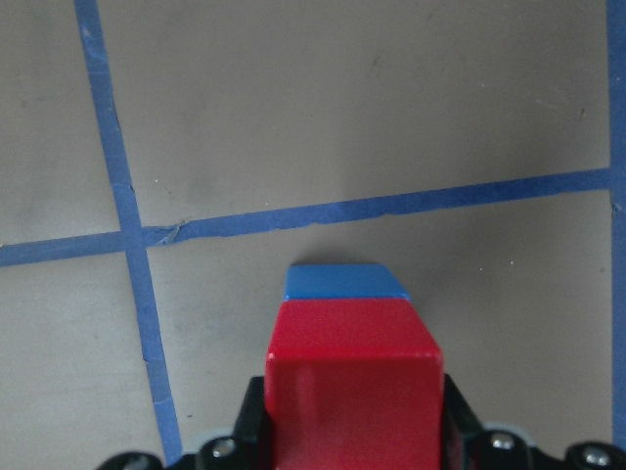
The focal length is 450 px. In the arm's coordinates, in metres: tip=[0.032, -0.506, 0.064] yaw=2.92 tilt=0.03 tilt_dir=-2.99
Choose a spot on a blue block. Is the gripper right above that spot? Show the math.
Blue block: pixel (309, 281)
Going straight down, the gripper lands at: (348, 398)
Error right in the image ≈ -0.012 m
Error up in the image ≈ 0.035 m
Image right, in the arm's axes = (cos(yaw), sin(yaw)) = (cos(2.92), sin(2.92)) = (-0.976, 0.220)
Image up, in the arm's axes = (-sin(yaw), cos(yaw)) = (-0.220, -0.976)
Move = error right × image right + error up × image up = -0.012 × (-0.976, 0.220) + 0.035 × (-0.220, -0.976) = (0.004, -0.037) m
New position = tip + move = (0.032, -0.506) + (0.004, -0.037) = (0.036, -0.543) m
Distance to move = √(0.004² + (-0.037)²) = 0.037 m
Lined up (within 0.02 m)? 0.037 ≥ 0.02, so no
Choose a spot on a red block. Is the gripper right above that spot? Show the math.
Red block: pixel (355, 366)
Going straight down, the gripper lands at: (348, 398)
Error right in the image ≈ 0.000 m
Error up in the image ≈ 0.023 m
Image right, in the arm's axes = (cos(yaw), sin(yaw)) = (cos(2.92), sin(2.92)) = (-0.976, 0.220)
Image up, in the arm's axes = (-sin(yaw), cos(yaw)) = (-0.220, -0.976)
Move = error right × image right + error up × image up = 0.000 × (-0.976, 0.220) + 0.023 × (-0.220, -0.976) = (-0.005, -0.022) m
New position = tip + move = (0.032, -0.506) + (-0.005, -0.022) = (0.027, -0.528) m
Distance to move = √((-0.005)² + (-0.022)²) = 0.023 m
Lined up (within 0.02 m)? 0.023 ≥ 0.02, so no
